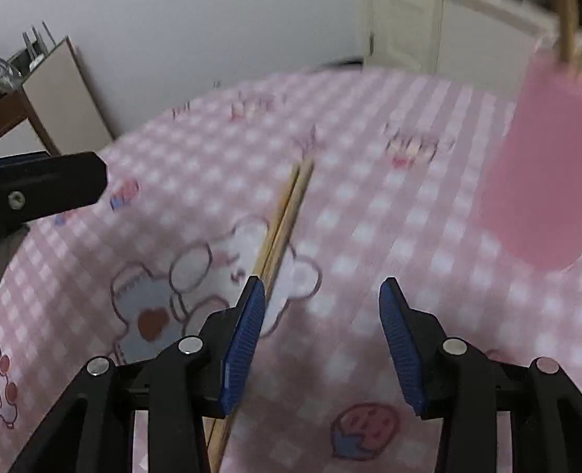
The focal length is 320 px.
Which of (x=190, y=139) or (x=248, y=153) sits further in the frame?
(x=190, y=139)

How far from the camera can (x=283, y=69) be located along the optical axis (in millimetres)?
1463

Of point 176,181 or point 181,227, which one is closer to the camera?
point 181,227

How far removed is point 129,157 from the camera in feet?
0.861

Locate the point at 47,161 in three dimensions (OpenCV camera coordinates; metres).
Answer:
(-0.078, -0.021, 0.079)

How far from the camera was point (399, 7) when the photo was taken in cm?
106.2

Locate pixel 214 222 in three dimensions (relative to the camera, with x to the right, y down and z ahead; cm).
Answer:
(-4.9, -0.8, 20.1)

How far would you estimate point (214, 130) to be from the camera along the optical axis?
263mm

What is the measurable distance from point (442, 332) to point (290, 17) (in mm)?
1568

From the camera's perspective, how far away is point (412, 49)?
113.7 cm

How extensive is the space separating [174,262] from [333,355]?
10.7cm

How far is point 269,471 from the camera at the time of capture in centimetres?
11.4

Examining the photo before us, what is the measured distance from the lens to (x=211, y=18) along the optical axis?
1.149m

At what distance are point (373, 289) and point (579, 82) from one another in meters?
0.135

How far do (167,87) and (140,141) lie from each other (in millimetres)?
1286

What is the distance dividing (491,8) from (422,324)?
45.4 centimetres

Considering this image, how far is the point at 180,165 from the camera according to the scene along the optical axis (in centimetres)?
24.2

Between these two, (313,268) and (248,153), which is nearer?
(313,268)

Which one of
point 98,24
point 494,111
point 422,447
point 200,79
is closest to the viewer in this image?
point 422,447

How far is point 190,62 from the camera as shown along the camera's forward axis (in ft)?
4.181

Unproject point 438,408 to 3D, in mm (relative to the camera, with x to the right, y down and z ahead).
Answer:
(34, 42, 64)

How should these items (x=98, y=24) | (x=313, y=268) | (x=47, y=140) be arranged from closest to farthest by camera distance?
(x=313, y=268), (x=47, y=140), (x=98, y=24)

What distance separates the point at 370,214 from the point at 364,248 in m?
0.024
